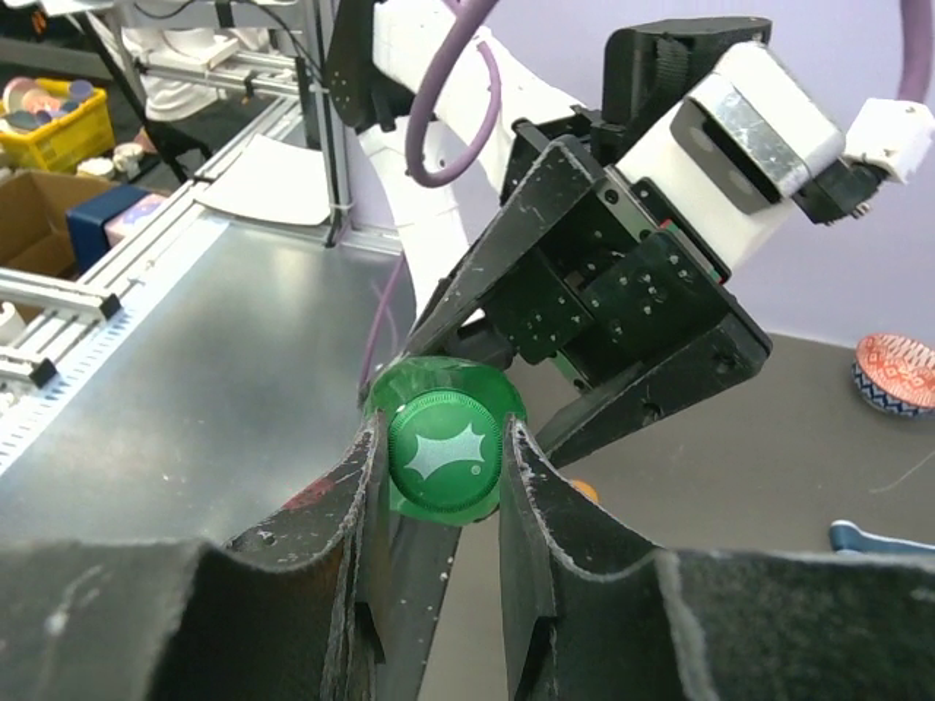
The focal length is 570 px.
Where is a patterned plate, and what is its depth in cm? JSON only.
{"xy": [894, 365], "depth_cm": 70.8}
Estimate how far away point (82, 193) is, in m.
1.544
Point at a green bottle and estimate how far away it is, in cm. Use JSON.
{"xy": [446, 408], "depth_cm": 13.9}
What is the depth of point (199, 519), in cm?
55.8
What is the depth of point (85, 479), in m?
0.579
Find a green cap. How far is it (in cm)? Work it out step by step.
Pixel: (446, 438)
Edge pixels: (445, 390), (445, 511)
Size in the image = 511 - 390 = 121 px
Real size ≈ 3.0 cm
Distance from the camera = focal length * real size / size in the image = 570 * 3.0 / 121 = 14.1 cm
